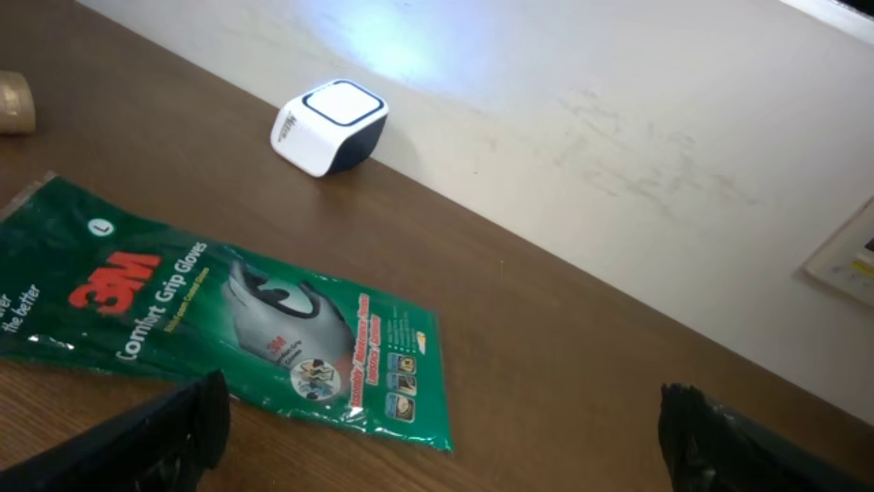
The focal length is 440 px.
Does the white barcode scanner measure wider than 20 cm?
No
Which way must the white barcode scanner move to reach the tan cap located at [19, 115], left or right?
Left
